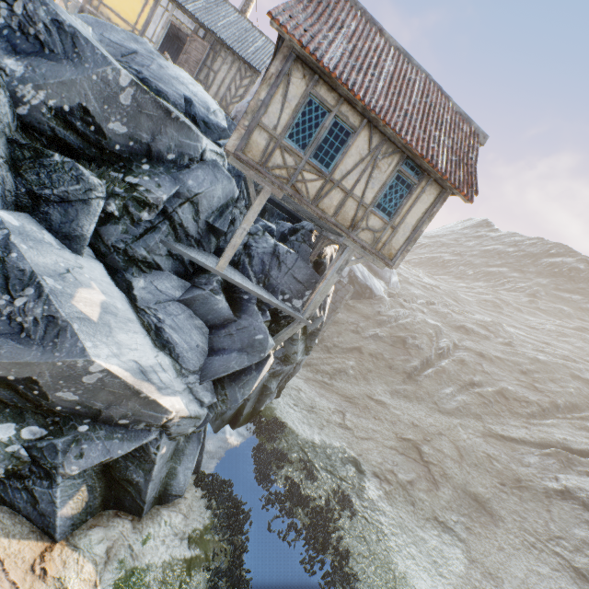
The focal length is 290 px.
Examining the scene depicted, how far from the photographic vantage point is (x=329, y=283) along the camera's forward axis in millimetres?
9781

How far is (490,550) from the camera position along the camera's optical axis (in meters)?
13.8

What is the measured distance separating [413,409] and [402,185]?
1922 cm

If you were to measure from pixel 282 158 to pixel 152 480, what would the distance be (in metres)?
9.37

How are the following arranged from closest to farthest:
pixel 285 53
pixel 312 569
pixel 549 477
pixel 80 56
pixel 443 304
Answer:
pixel 80 56, pixel 285 53, pixel 312 569, pixel 549 477, pixel 443 304

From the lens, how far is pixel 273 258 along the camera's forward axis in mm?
11008

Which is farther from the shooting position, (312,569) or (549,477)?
(549,477)

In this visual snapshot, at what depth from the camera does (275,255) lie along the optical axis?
11055 millimetres

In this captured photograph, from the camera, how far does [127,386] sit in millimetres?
6195

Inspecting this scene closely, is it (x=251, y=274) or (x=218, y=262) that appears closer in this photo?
(x=218, y=262)

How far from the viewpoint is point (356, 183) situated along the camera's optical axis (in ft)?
28.7

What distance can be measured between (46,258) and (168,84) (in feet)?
21.8

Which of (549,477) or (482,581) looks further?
(549,477)

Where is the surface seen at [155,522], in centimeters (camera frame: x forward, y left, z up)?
(776, 367, -600)

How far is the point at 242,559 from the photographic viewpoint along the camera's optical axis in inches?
346

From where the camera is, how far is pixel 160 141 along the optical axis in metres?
7.57

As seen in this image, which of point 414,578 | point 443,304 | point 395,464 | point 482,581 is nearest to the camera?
point 414,578

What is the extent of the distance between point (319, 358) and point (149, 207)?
20478mm

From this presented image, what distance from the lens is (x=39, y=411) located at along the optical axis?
606 centimetres

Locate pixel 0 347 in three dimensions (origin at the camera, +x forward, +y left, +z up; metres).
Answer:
(4.93, 4.93, -0.89)

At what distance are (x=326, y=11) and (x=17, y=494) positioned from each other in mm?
13686

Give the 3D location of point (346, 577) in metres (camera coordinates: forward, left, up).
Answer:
(9.97, -1.76, -9.58)

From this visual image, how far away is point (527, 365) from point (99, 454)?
40434 mm
